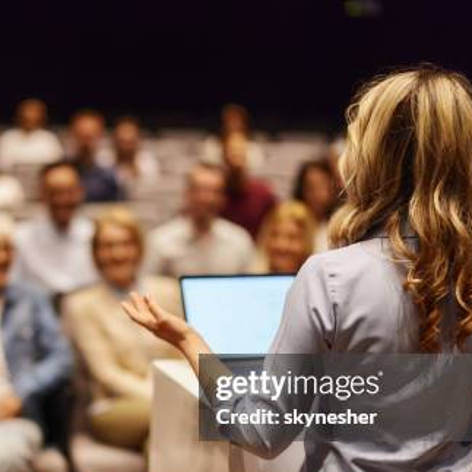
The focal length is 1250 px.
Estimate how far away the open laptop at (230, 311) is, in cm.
236.3
